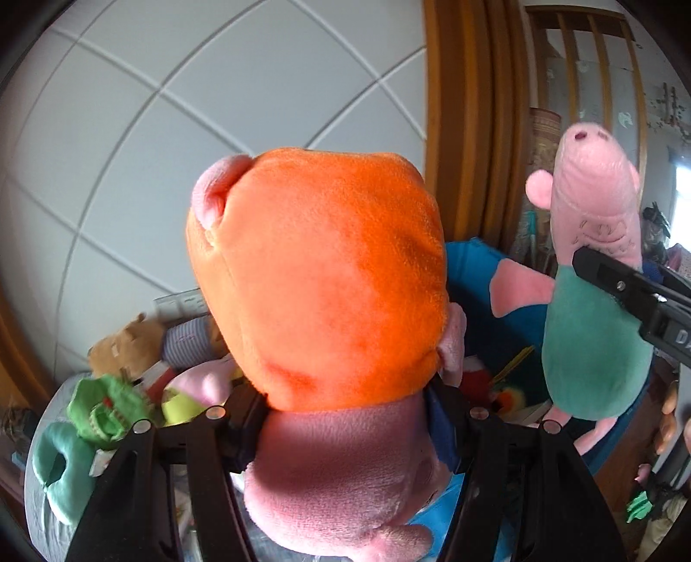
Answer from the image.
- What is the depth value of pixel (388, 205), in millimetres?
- 88 mm
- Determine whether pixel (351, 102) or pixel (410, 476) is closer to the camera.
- Pixel (410, 476)
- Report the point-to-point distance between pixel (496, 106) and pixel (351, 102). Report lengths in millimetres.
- 489 mm
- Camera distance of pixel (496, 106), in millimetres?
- 605 mm
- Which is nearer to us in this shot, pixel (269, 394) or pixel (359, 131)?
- Pixel (269, 394)
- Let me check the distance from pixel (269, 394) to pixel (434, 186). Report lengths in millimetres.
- 765 mm
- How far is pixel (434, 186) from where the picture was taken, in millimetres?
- 704 mm
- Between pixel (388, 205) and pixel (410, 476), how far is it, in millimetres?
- 98 mm
